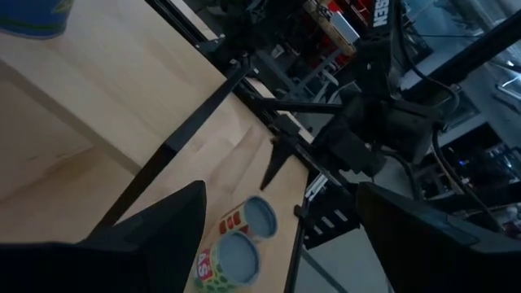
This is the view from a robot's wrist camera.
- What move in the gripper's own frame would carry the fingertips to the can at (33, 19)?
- left by 16 cm, up by 8 cm, forward by 9 cm
